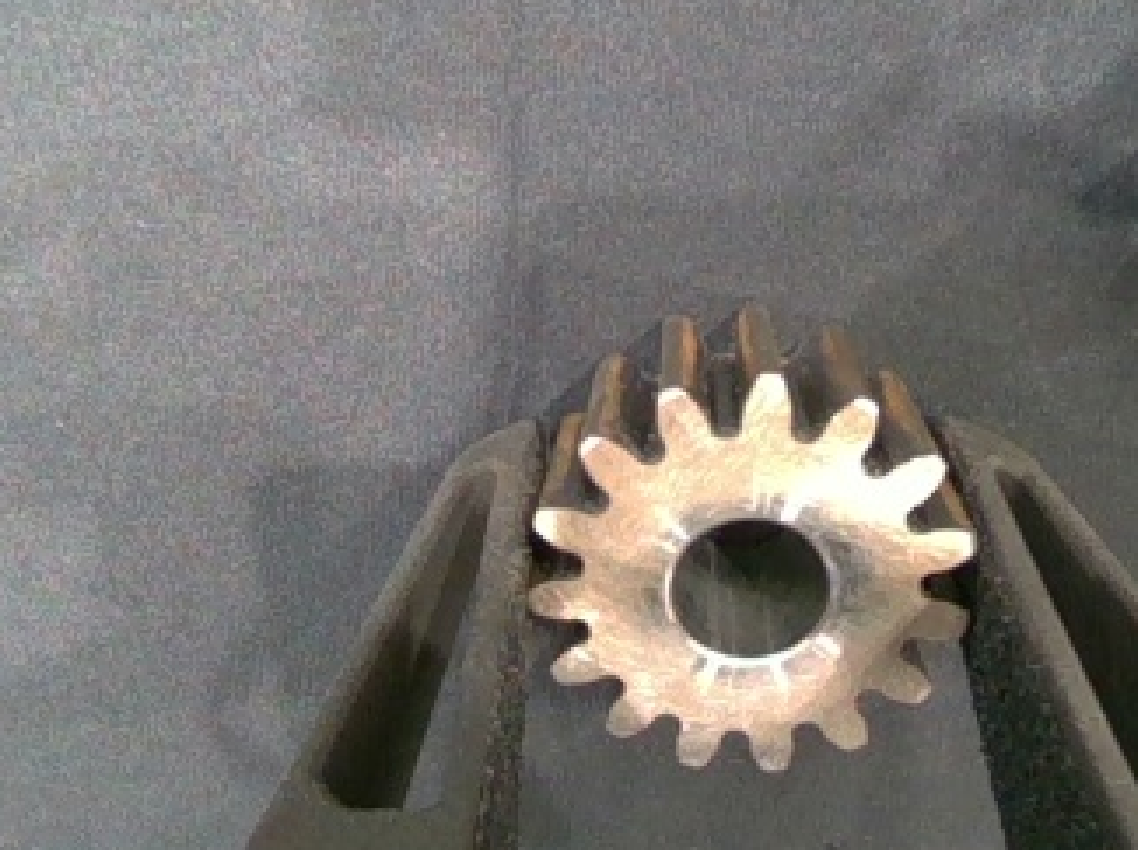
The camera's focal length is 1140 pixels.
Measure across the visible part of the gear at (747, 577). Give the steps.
Real size: about 4.2 cm
Endpoints: (699, 763), (806, 354)
Size in the image = sqrt((806 - 699)^2 + (763 - 354)^2) = 423 px
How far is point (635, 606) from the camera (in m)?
0.107
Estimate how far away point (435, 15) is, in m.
0.108
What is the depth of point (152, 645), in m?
0.141
